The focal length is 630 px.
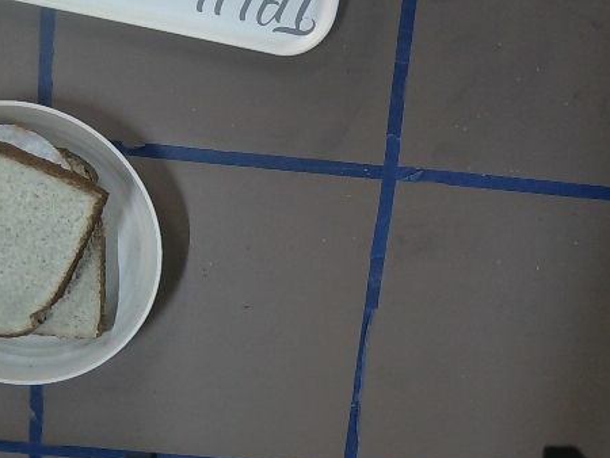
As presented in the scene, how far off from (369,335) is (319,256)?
0.233 ft

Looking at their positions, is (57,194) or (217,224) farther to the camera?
(217,224)

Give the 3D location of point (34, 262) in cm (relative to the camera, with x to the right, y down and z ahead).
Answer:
(-18.0, 2.2, 41.7)

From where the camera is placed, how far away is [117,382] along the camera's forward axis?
476mm

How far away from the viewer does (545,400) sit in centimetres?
48.1

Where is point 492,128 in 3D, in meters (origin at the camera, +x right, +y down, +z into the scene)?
(0.131, -0.071, 0.443)

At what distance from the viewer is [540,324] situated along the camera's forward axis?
1.542ft

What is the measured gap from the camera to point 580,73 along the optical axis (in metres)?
0.437

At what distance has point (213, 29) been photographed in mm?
426

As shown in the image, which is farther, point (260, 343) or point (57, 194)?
point (260, 343)

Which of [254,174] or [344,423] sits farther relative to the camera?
[344,423]

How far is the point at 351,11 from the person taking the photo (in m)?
0.428

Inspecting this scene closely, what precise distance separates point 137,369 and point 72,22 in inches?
9.93

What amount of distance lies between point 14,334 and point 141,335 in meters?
0.087

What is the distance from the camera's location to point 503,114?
44.2 cm

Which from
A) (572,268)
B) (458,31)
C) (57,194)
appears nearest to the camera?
(57,194)

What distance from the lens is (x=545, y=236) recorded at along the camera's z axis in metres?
0.458

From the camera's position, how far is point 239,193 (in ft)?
1.475

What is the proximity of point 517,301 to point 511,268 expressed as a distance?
25 mm

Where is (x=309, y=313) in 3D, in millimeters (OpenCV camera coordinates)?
(3, 63, 466)

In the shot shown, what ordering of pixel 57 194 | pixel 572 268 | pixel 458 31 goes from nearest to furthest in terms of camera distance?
1. pixel 57 194
2. pixel 458 31
3. pixel 572 268

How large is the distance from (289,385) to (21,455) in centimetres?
21.7

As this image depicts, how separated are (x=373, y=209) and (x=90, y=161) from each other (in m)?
0.202
